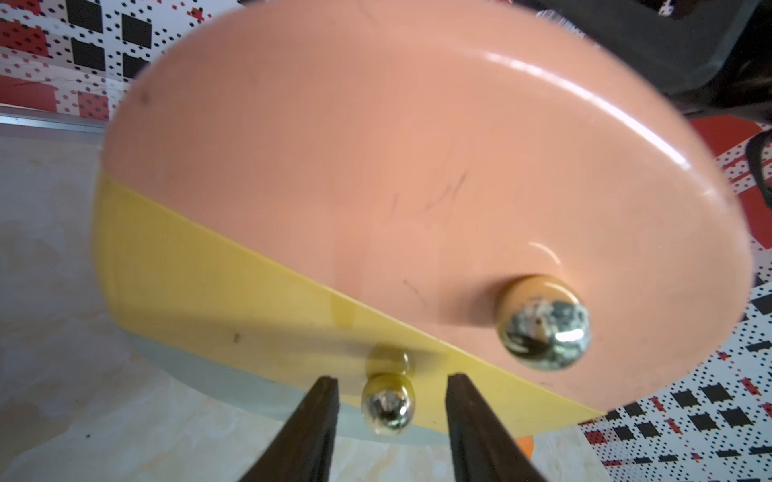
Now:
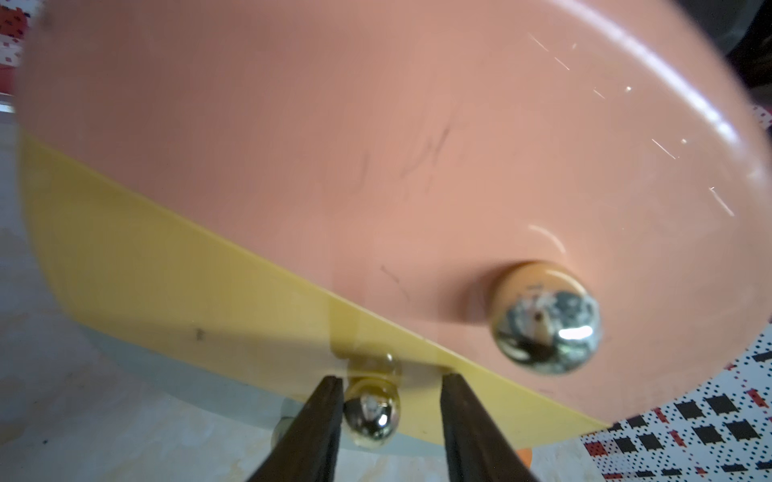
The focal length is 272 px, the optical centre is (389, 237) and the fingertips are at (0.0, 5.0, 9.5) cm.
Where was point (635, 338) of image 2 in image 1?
[621, 339]
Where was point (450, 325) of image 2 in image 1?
[461, 327]
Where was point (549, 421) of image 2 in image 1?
[549, 411]
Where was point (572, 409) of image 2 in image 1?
[569, 399]
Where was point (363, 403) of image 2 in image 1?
[382, 396]
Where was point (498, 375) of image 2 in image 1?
[503, 370]
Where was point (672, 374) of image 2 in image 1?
[660, 367]
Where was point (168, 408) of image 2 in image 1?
[195, 403]
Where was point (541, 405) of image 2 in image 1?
[541, 396]
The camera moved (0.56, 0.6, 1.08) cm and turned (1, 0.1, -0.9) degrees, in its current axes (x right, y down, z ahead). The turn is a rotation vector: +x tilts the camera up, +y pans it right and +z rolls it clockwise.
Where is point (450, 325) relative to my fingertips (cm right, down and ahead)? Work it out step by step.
In image 1: (461, 327)
Lens distortion: small
With the camera's turn undone = (461, 327) rotated by (-1, -0.1, 0.9) degrees = (459, 333)
Disparity in x = 459 - 450 = 9 px, too small to triangulate
Depth by eye ≈ 7.9 cm
Right of the camera ≈ 1.7 cm
Down from the camera ≈ 2.4 cm
Offset = (right, down, depth) - fingertips = (1.7, 2.4, 7.9) - (0.0, 5.0, 9.5) = (1.7, -2.6, -1.6) cm
Between the fingers? no
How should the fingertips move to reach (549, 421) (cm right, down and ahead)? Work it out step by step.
In image 1: (549, 411)
Lens distortion: small
With the camera's turn undone = (549, 411) rotated by (-1, -0.1, 0.9) degrees = (547, 420)
Disparity in x = 547 - 549 = -2 px, too small to triangulate
Depth by eye ≈ 11.8 cm
Right of the camera ≈ 7.0 cm
Down from the camera ≈ 7.5 cm
Offset = (right, down, depth) - fingertips = (7.0, 7.5, 11.8) - (0.0, 5.0, 9.5) = (7.0, 2.5, 2.3) cm
Between the fingers? no
